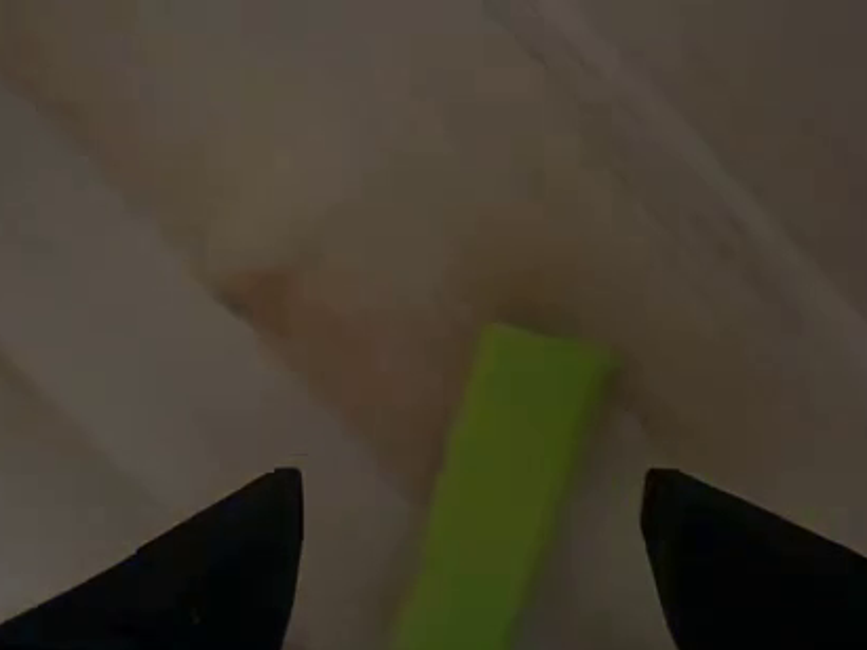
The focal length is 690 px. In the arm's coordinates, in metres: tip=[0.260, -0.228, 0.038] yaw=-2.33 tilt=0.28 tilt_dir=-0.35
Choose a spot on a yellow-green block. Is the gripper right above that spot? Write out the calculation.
Yellow-green block: at (505, 507)
Spot straight below the gripper: (482, 454)
Offset right in the picture ≈ 0.005 m
Offset up in the picture ≈ -0.011 m
Picture right, in the arm's axes = (cos(yaw), sin(yaw)) = (cos(-2.33), sin(-2.33)) = (-0.688, -0.725)
Picture up, in the arm's axes = (-sin(yaw), cos(yaw)) = (0.725, -0.688)
Move = offset right × picture right + offset up × picture up = 0.005 × (-0.688, -0.725) + (-0.011) × (0.725, -0.688) = (-0.011, 0.004) m
New position = tip + move = (0.260, -0.228) + (-0.011, 0.004) = (0.249, -0.224) m
Length of the move = √((-0.011)² + 0.004²) = 0.012 m
Lined up (within 0.02 m)? 0.012 < 0.02, so yes
